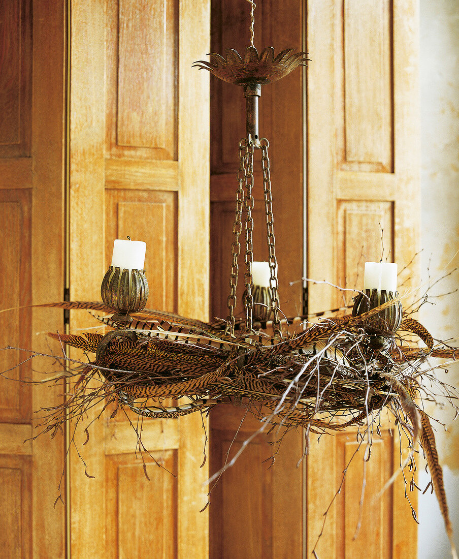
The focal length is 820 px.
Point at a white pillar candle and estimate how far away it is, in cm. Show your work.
Position in the image: (129, 254)
Edges: (112, 253), (144, 255)
Span in pixels = sqrt((144 - 112)^2 + (255 - 253)^2) = 32 px
Physical span: about 6.3 cm
Distance = focal length * physical span / span in pixels = 820 * 6.3 / 32 = 161.4 cm
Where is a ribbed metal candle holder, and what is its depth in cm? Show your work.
Position in the image: (124, 292)
Edges: (124, 269), (125, 323)
Span in pixels = sqrt((125 - 124)^2 + (323 - 269)^2) = 54 px
Physical span: about 10.5 cm
Distance = focal length * physical span / span in pixels = 820 * 10.5 / 54 = 159.4 cm
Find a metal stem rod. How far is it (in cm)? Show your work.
Position in the image: (252, 111)
Edges: (251, 83), (255, 146)
Span in pixels = sqrt((255 - 251)^2 + (146 - 83)^2) = 63 px
Physical span: about 12.5 cm
Distance = focal length * physical span / span in pixels = 820 * 12.5 / 63 = 162.7 cm
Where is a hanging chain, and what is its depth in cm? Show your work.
Position in the image: (249, 238)
Edges: (247, 334), (249, 134)
Span in pixels = sqrt((249 - 247)^2 + (334 - 134)^2) = 200 px
Physical span: about 40.5 cm
Distance = focal length * physical span / span in pixels = 820 * 40.5 / 200 = 166.1 cm
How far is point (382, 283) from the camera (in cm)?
159.4
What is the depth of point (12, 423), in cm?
237.6
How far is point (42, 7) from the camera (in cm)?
233.8
